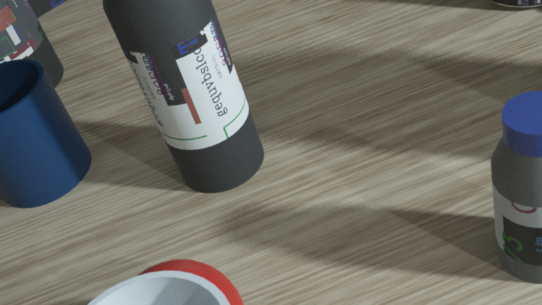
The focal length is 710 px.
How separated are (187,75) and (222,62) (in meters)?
0.025

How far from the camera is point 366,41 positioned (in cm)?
56.0

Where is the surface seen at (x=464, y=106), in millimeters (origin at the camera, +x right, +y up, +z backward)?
(130, 31, -473)

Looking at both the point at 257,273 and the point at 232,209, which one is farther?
the point at 232,209

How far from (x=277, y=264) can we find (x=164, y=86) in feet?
0.405

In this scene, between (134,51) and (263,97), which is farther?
(263,97)

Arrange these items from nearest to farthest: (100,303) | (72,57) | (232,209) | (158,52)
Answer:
(100,303) → (158,52) → (232,209) → (72,57)

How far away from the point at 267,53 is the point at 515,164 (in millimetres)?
301

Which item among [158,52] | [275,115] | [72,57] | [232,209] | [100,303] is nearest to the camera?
[100,303]

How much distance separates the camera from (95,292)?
0.433m

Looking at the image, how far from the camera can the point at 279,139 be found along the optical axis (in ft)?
1.631

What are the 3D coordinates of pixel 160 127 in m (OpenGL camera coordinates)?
(-0.070, 0.016, -0.450)

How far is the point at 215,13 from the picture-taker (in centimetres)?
41.7

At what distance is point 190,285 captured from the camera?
0.893 feet

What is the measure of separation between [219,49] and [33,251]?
189 mm

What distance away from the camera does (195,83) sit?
41.6 centimetres

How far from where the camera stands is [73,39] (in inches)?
27.26

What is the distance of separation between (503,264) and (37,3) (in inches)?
22.27

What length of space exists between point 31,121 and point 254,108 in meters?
0.160

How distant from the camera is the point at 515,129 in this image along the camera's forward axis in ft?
1.008

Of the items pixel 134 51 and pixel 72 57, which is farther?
pixel 72 57

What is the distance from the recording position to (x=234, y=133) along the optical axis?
44.9 cm

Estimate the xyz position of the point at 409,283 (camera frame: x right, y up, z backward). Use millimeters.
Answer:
(74, -70, -379)
